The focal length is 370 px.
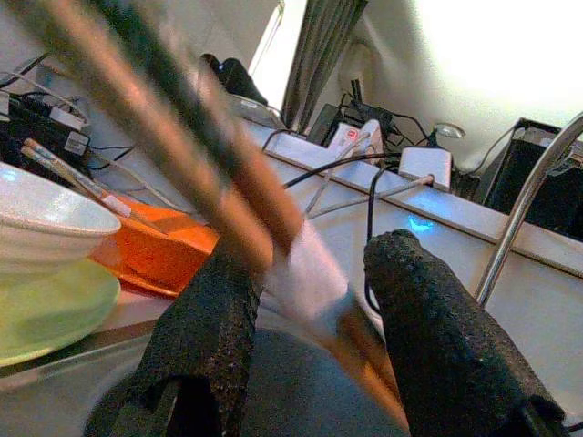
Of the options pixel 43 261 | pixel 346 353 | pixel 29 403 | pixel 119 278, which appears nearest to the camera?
pixel 346 353

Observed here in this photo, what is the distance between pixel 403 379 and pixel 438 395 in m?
0.012

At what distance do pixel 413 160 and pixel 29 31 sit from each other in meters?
0.501

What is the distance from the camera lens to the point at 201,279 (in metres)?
0.076

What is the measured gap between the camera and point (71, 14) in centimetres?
4.3

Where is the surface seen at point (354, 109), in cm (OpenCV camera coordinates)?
(10.8, -17.9, 62.7)

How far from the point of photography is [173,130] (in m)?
0.053

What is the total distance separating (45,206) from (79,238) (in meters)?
0.113

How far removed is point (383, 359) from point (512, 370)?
38mm

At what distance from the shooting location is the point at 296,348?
44.0cm

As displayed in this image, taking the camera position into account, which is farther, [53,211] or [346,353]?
[53,211]

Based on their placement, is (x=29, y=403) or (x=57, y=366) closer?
(x=29, y=403)

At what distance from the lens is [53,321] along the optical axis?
0.729 feet

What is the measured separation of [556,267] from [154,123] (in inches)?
21.82

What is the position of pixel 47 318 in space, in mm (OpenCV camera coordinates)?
(-150, 64, 224)

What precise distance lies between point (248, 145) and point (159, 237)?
0.298 meters

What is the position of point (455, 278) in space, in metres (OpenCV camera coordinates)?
(0.035, 0.014, 0.078)

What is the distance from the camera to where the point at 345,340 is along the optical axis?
0.086m

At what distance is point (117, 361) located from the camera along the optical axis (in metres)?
0.235

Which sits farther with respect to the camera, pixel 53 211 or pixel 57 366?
pixel 53 211

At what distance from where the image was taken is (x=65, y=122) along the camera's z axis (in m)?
0.630

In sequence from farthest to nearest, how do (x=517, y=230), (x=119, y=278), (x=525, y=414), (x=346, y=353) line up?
(x=517, y=230) > (x=119, y=278) > (x=346, y=353) > (x=525, y=414)

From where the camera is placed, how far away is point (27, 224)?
175 mm
